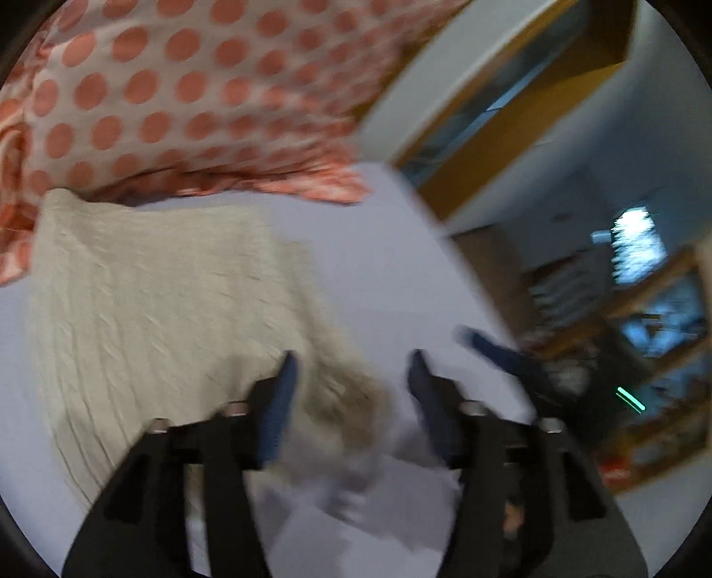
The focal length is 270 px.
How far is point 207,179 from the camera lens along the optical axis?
236 millimetres

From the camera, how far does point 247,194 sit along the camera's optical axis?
0.951 ft

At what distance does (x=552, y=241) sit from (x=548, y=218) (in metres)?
0.283

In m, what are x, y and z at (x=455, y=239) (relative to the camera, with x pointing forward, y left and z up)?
(1.978, -0.757, 0.415)

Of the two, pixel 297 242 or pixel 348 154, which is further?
pixel 348 154

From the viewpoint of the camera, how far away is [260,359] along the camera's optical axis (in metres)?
0.212

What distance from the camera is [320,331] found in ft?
0.857

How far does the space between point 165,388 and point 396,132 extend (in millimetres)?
607

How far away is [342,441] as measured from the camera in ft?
0.706

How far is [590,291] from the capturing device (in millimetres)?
2186

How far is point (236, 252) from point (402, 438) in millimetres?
251

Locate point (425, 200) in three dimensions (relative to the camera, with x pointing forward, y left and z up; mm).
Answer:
(1522, -408, 550)

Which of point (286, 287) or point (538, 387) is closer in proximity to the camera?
point (538, 387)

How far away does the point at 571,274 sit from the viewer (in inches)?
92.03

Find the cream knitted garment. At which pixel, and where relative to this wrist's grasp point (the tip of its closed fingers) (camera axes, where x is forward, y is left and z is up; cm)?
(155, 311), offset (3.9, 15.6, 2.1)

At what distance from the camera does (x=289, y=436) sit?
7.57 inches

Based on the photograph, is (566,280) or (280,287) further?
(566,280)

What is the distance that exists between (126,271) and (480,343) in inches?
12.37
